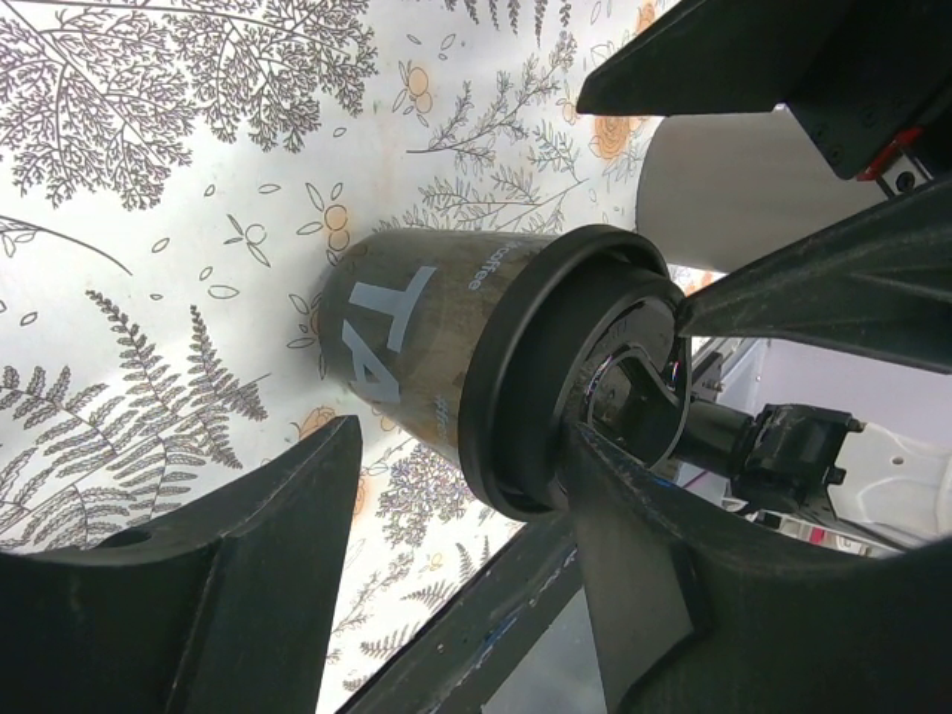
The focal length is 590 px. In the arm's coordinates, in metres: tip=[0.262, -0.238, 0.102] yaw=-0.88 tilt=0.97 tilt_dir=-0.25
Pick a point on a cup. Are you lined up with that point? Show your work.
Cup: pixel (394, 350)
Going straight down, the gripper lands at: (458, 432)
Gap right in the picture ~ 0.010 m, ignoring height (the point only appears left of the landing spot because of the viewpoint)
Gap up in the picture ~ 0.012 m
Picture right, in the arm's axes = (cos(yaw), sin(yaw)) = (cos(-0.88), sin(-0.88)) = (0.637, -0.771)
Picture up, in the arm's axes = (-sin(yaw), cos(yaw)) = (0.771, 0.637)
Move = gap right * picture right + gap up * picture up = 0.010 * (0.637, -0.771) + 0.012 * (0.771, 0.637) = (0.016, 0.000) m
Goal = tip + move = (0.262, -0.238) + (0.016, 0.000) = (0.278, -0.238) m
Length of the move = sqrt(0.016**2 + 0.000**2) = 0.016 m
Lined up (within 0.02 m)? 0.016 < 0.02, so yes
